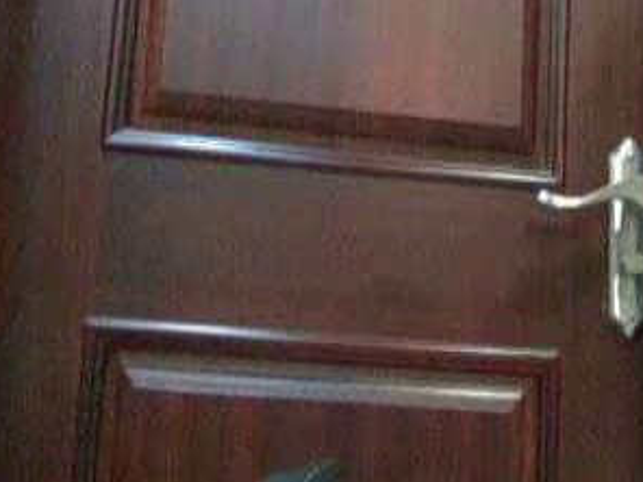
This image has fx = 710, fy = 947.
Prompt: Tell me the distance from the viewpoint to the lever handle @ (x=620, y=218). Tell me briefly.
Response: The lever handle @ (x=620, y=218) sits about 64.7 cm away.

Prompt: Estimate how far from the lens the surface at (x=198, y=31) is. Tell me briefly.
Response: 70.2 cm, roughly.

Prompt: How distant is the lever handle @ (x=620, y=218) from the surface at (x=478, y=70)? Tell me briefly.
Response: I'd say 17.7 cm.

